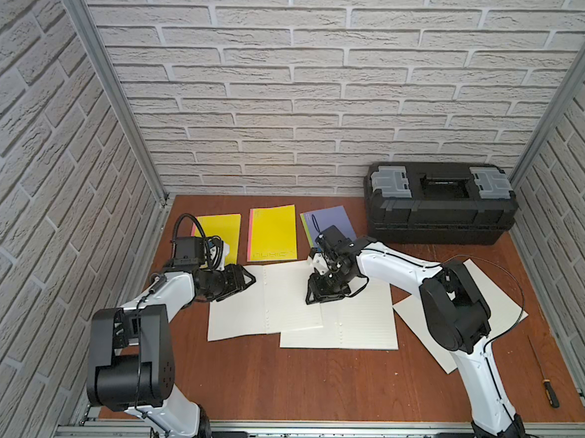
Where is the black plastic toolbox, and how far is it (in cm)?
(407, 203), 98.7 cm
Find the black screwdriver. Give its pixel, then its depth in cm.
(549, 391), 83.1 cm
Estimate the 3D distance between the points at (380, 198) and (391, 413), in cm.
53.4
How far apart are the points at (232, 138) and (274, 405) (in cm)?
75.5
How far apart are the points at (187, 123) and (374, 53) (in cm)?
56.0
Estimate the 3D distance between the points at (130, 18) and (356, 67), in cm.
54.7
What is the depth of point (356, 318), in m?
0.949
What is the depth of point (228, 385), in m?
0.847
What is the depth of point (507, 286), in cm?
102.2
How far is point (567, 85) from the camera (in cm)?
93.3
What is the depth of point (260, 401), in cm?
82.7
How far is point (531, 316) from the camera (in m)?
0.968
